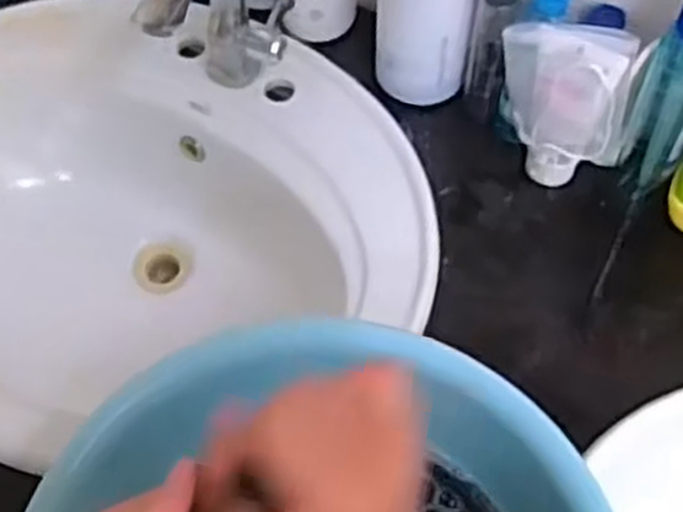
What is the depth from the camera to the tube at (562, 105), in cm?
72.6
